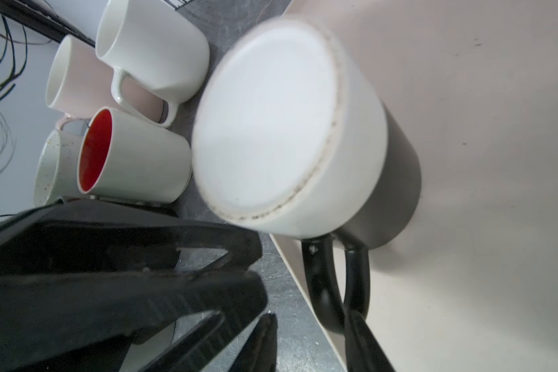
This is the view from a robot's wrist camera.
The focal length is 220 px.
Horizontal move in the image needed to bring the beige tray at [503, 311] to the black handle at [320, 276]: left.
The vertical direction in the picture that takes the black handle at [320, 276] to the mug at [155, 49] is up.
the depth move for the beige tray at [503, 311] to reach the mug at [155, 49], relative to the camera, is farther
direction to move the mug at [155, 49] to reach the black handle at [320, 276], left or right: right
toward the black handle at [320, 276], the camera-relative depth direction for the mug at [155, 49]: closer
The way the beige tray at [503, 311] must go, vertically in the frame, to land at the mug at [155, 49] is up.
